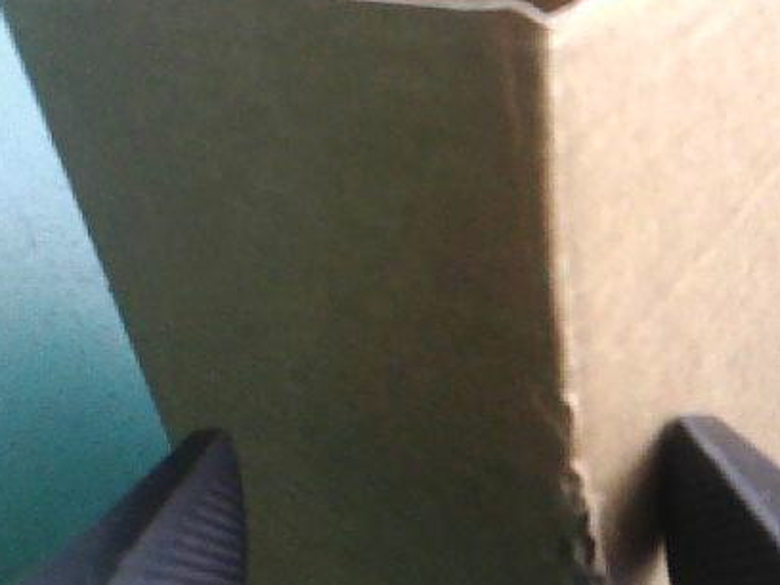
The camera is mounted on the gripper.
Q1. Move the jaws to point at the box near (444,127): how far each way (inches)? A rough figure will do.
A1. Left: 0 inches, up: 2 inches.

